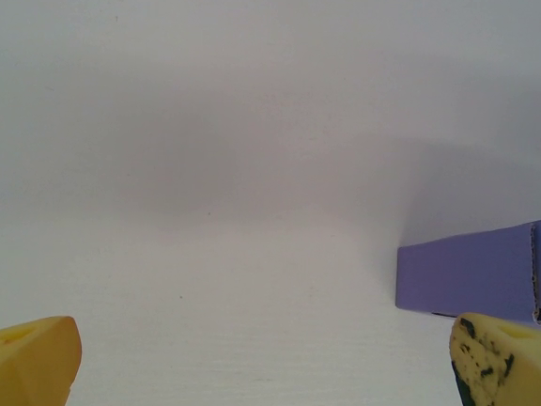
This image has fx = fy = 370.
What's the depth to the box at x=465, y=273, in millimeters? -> 191 millimeters
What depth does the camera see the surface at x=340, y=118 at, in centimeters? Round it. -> 26 centimeters
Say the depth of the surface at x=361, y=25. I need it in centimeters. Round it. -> 28 centimeters
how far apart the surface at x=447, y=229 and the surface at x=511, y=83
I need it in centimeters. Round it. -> 14 centimeters
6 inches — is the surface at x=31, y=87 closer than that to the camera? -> No
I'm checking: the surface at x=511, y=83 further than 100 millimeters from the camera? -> Yes
